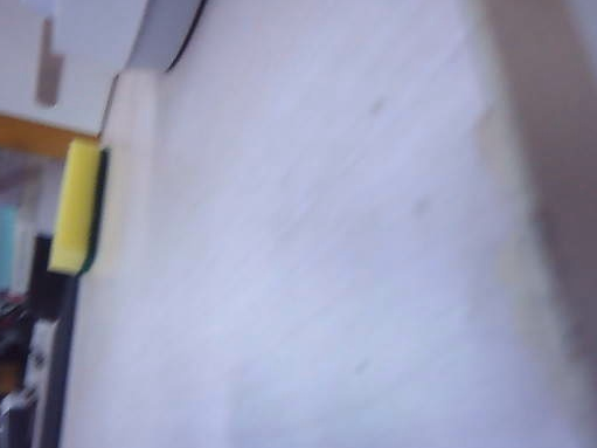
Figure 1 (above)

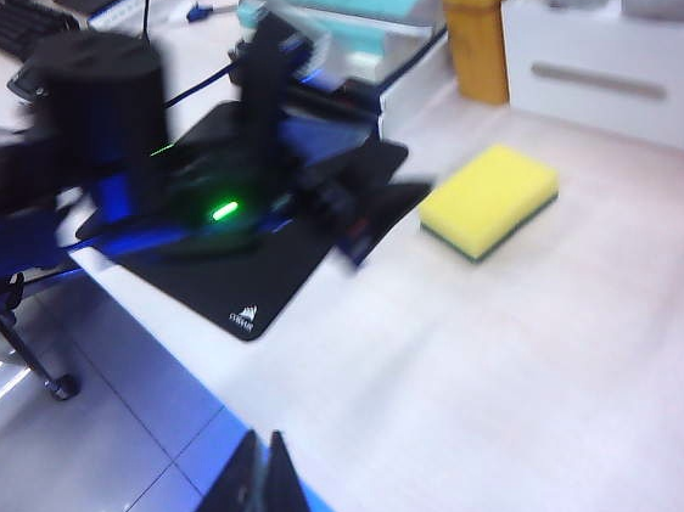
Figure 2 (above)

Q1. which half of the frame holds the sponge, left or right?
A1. right

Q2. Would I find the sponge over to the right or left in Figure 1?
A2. left

